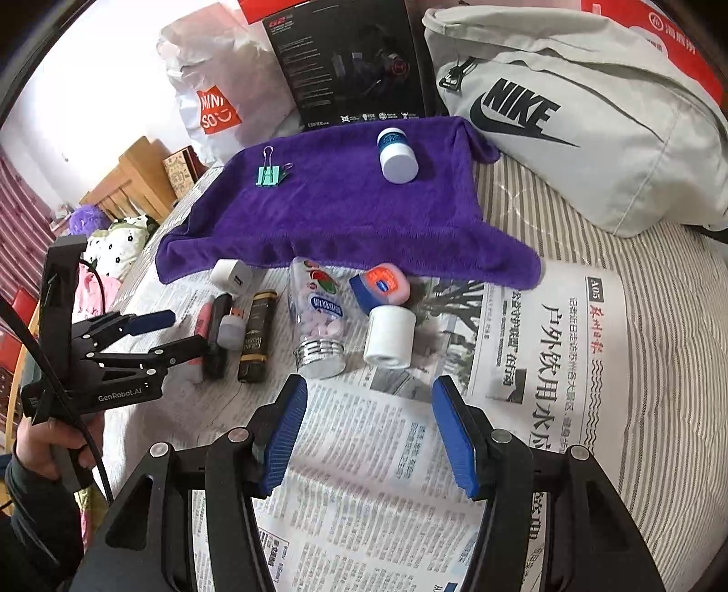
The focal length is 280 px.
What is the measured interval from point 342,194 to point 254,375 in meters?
0.200

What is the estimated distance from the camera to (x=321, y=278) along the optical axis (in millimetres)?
195

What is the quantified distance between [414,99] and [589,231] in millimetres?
290

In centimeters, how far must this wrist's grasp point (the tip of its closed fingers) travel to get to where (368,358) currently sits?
4.1

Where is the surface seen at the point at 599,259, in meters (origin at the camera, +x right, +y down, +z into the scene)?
(0.198, -0.043, 0.179)

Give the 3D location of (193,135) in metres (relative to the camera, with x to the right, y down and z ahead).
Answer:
(-0.348, -0.343, 0.390)

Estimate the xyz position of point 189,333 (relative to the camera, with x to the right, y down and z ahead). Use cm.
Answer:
(-18.1, 2.3, 23.7)

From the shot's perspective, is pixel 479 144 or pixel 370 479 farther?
pixel 479 144

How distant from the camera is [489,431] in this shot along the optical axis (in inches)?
3.05

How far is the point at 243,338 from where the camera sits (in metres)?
0.205

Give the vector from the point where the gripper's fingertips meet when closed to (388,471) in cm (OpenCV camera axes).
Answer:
(0.9, 5.6, 1.2)

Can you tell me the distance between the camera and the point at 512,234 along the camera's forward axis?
21.2cm

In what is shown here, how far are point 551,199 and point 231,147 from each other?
48.8 cm

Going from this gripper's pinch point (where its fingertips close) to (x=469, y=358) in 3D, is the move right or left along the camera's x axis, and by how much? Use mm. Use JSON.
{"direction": "right", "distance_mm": 62}

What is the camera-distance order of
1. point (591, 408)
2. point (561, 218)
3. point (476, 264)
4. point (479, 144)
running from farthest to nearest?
point (479, 144) → point (561, 218) → point (476, 264) → point (591, 408)

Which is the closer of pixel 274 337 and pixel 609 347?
pixel 609 347

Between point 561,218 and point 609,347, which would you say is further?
point 561,218

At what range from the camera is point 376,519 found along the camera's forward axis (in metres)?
0.120

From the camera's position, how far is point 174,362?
6.82 inches

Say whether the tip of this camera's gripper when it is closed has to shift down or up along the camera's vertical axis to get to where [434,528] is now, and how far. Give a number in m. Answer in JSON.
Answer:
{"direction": "down", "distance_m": 0.076}

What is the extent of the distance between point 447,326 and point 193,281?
0.906 feet

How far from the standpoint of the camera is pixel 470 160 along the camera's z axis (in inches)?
8.67

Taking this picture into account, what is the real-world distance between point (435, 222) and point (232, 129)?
1.227 ft

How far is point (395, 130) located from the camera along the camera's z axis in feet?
0.883

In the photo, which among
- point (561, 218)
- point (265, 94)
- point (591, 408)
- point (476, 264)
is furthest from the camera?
point (265, 94)

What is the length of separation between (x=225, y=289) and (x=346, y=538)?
0.740 feet

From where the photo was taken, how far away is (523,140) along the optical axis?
21.3 centimetres
